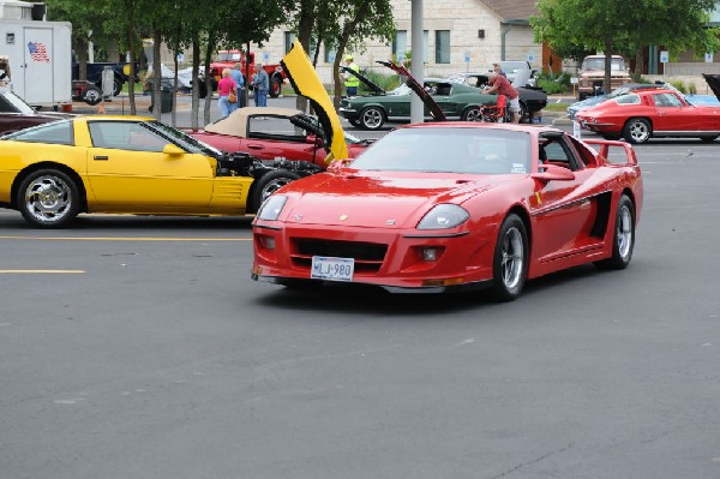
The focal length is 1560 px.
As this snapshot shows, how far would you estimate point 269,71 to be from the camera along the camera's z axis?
69.9 meters

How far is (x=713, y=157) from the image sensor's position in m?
31.7

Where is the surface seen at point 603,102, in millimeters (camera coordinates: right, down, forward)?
(6132, -3452, 39250)

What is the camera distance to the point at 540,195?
38.5 ft

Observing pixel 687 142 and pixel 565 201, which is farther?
pixel 687 142

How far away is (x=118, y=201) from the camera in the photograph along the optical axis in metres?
16.6

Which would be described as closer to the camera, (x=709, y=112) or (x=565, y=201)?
(x=565, y=201)

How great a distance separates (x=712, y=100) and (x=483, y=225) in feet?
104

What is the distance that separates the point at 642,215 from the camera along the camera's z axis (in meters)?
18.9

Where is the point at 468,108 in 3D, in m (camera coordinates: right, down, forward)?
(2.98, -3.58, 42.62)

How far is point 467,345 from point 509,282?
191 centimetres

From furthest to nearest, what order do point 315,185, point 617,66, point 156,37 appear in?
point 617,66 > point 156,37 > point 315,185

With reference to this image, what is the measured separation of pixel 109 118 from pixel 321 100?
263 centimetres

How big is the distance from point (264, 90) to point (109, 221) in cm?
2470

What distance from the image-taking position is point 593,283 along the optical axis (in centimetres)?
1255

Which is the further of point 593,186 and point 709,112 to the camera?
point 709,112

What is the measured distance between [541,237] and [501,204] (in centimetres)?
81

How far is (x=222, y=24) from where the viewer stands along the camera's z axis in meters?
34.4

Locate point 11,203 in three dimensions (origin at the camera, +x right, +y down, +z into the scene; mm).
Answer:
(-3733, -386, 16656)

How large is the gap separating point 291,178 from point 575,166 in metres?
4.86

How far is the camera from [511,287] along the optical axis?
11.3 m

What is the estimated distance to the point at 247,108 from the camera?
62.6 feet

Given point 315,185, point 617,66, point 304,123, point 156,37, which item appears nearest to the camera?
point 315,185
